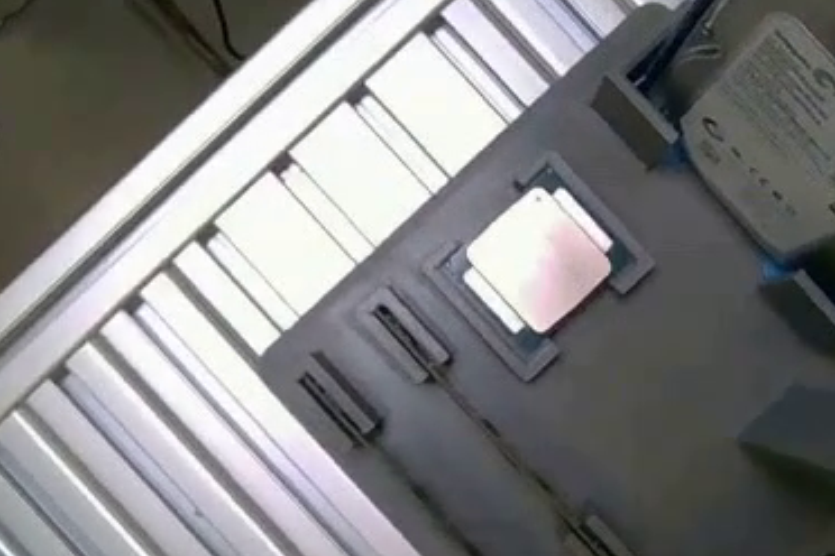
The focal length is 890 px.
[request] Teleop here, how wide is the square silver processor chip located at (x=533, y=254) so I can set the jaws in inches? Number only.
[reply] 1.7
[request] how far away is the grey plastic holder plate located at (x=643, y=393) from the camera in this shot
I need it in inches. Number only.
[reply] 13.0
